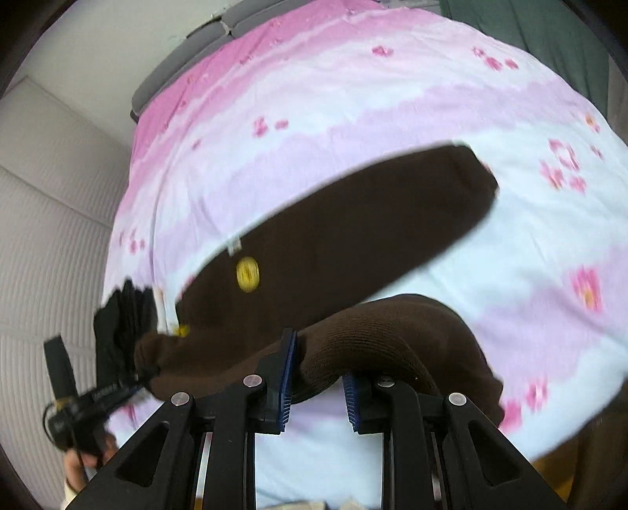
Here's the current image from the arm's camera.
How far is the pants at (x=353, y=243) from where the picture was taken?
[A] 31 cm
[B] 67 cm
[A] 31 cm
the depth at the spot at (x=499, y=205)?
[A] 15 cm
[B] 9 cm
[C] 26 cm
[C] 26 cm
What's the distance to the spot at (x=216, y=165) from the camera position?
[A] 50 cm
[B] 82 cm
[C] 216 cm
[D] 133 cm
[A] 50 cm
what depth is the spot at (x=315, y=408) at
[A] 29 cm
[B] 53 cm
[A] 29 cm
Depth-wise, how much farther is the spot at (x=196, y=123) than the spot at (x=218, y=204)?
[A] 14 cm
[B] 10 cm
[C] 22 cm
[C] 22 cm
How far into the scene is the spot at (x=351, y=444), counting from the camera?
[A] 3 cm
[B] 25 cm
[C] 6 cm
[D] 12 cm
[B] 25 cm
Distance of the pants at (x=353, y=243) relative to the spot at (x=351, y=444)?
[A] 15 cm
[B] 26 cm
[B] 26 cm
